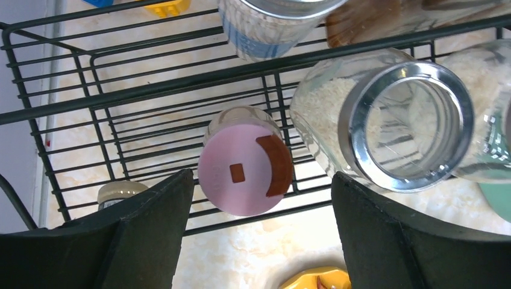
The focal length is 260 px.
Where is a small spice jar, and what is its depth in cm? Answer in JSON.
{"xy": [367, 94], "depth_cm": 12.9}
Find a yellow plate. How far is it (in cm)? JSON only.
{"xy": [332, 276], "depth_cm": 40.6}
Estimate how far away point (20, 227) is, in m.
0.379
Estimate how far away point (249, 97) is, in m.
0.364
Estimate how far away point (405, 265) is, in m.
0.072
